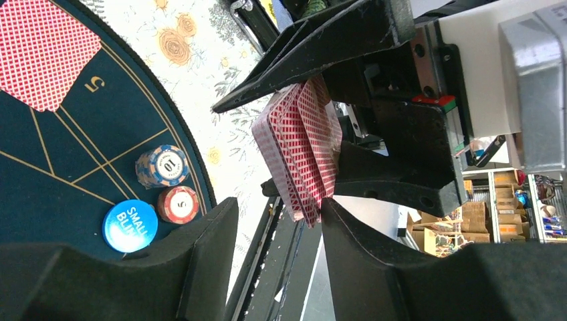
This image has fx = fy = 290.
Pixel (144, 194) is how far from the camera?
0.292m
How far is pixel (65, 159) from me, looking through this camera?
0.243m
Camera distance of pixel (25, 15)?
0.234m
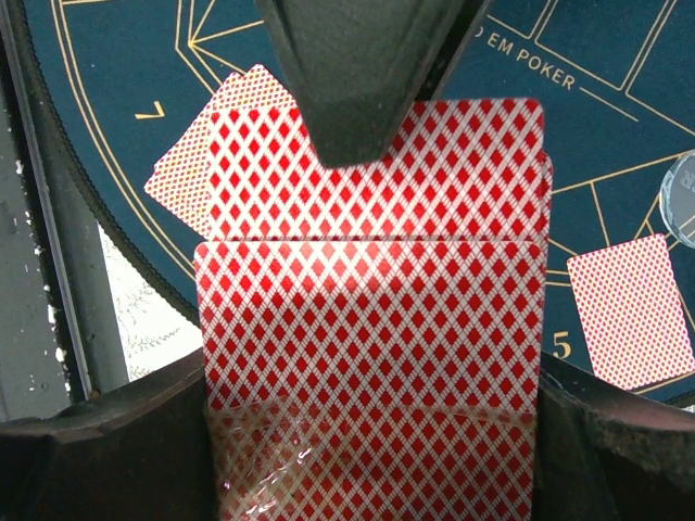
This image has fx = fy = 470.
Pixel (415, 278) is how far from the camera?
0.084m
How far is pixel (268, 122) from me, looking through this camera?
0.086m
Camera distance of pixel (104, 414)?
0.073m
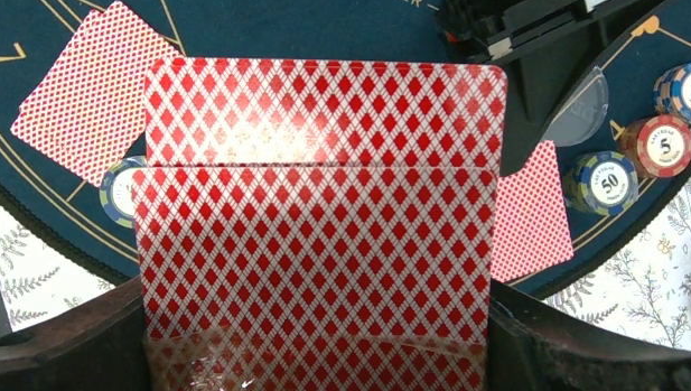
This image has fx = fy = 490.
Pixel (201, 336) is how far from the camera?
0.087m
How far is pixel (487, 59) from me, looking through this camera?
0.217m
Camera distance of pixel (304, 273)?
0.086m
